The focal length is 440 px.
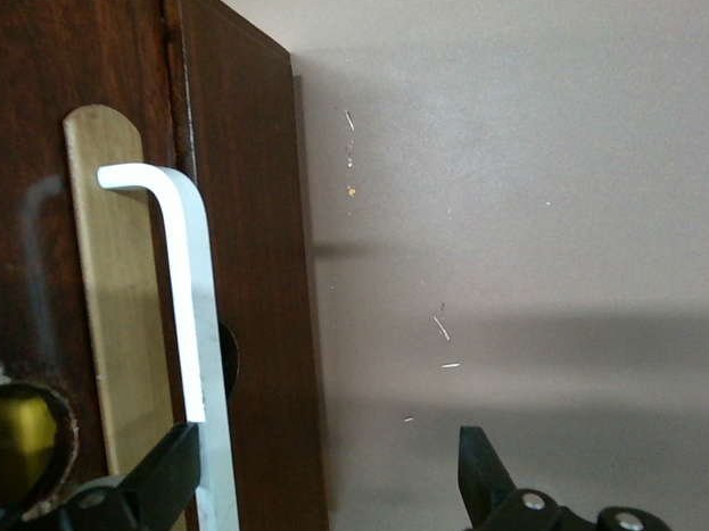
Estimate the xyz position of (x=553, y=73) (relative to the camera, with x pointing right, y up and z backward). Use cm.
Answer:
(10.7, 10.3, -23.5)

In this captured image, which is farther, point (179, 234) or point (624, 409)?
point (624, 409)

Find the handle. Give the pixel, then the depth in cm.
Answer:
[197,300], 14.2 cm

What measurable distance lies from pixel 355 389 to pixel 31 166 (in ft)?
0.734

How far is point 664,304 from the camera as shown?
231mm

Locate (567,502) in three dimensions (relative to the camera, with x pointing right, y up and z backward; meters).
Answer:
(0.127, -0.142, -0.259)

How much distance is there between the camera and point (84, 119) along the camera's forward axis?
0.140 meters

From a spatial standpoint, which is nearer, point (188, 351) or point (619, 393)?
point (188, 351)

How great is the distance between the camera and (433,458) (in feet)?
0.932

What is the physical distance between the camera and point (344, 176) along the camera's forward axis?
0.281 meters

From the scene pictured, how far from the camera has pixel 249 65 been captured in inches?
9.08

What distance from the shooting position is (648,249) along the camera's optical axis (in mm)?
230

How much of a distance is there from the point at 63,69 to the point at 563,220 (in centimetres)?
23.4

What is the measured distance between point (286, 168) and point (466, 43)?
125mm

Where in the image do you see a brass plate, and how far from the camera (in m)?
(109, 300), 0.145 m

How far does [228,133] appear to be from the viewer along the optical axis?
0.686ft

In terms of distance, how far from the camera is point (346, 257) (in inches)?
11.31

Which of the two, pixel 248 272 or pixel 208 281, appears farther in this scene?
pixel 248 272

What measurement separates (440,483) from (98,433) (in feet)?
0.715
